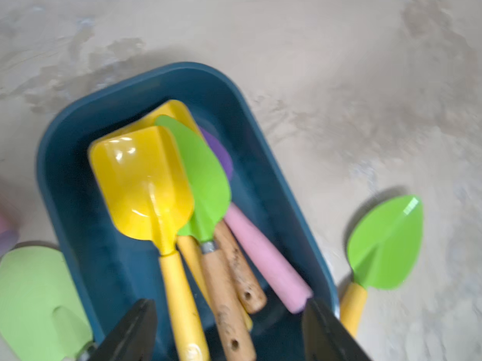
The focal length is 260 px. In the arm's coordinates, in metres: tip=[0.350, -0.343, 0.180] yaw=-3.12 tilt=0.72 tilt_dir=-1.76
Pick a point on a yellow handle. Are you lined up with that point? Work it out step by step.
Yellow handle: pixel (193, 350)
Going straight down, the gripper lands at: (205, 267)
Offset right in the picture ≈ -0.008 m
Offset up in the picture ≈ -0.059 m
Picture right, in the arm's axes = (cos(yaw), sin(yaw)) = (cos(-3.12), sin(-3.12)) = (-1.000, -0.022)
Picture up, in the arm's axes = (-sin(yaw), cos(yaw)) = (0.022, -1.000)
Move = offset right × picture right + offset up × picture up = -0.008 × (-1.000, -0.022) + (-0.059) × (0.022, -1.000) = (0.007, 0.059) m
Goal = tip + move = (0.350, -0.343) + (0.007, 0.059) = (0.357, -0.284) m
Distance to move = √(0.007² + 0.059²) = 0.059 m
Lined up (within 0.02 m)? 0.059 ≥ 0.02, so no
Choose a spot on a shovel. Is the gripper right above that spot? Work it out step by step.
Shovel: pixel (136, 162)
Going straight down, the gripper lands at: (205, 267)
Offset right in the picture ≈ -0.057 m
Offset up in the picture ≈ 0.076 m
Picture right, in the arm's axes = (cos(yaw), sin(yaw)) = (cos(-3.12), sin(-3.12)) = (-1.000, -0.022)
Picture up, in the arm's axes = (-sin(yaw), cos(yaw)) = (0.022, -1.000)
Move = offset right × picture right + offset up × picture up = -0.057 × (-1.000, -0.022) + 0.076 × (0.022, -1.000) = (0.059, -0.075) m
Goal = tip + move = (0.350, -0.343) + (0.059, -0.075) = (0.409, -0.418) m
Distance to move = √(0.059² + (-0.075)²) = 0.095 m
Lined up (within 0.02 m)? 0.095 ≥ 0.02, so no
